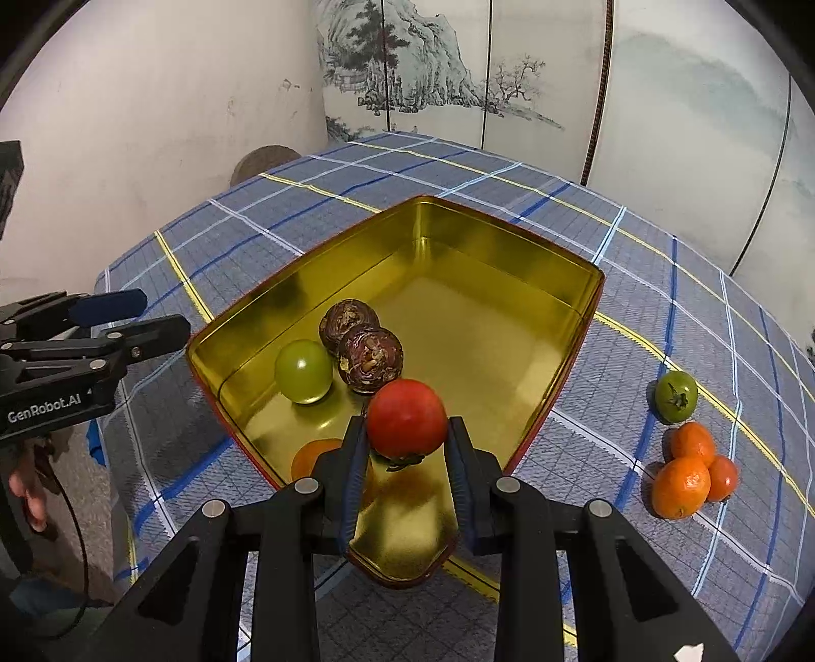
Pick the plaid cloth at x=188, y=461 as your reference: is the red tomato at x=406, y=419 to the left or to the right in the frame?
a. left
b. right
b

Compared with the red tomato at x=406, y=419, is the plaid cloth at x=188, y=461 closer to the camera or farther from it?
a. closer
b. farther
b

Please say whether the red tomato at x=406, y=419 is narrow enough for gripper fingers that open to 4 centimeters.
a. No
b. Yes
b

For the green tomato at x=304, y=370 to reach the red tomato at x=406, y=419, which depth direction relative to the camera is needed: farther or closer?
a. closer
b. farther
a

